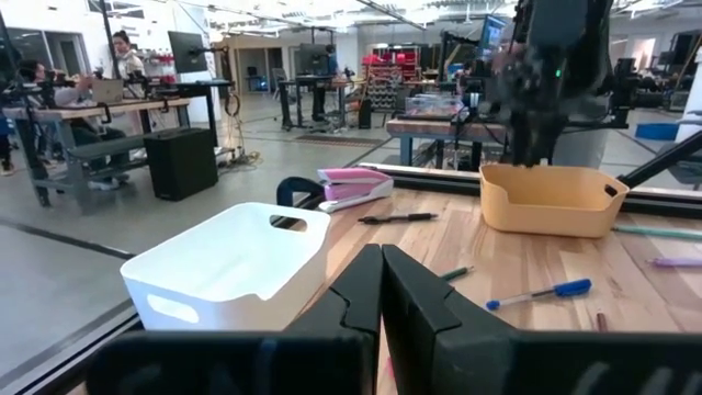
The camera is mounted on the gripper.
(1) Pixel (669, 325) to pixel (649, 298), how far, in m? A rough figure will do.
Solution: 0.04 m.
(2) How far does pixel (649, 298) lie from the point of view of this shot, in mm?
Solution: 399 mm.
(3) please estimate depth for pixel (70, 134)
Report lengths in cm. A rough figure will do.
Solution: 294 cm.
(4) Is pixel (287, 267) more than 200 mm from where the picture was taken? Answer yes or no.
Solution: Yes.
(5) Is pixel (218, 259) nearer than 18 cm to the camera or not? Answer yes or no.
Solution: No.
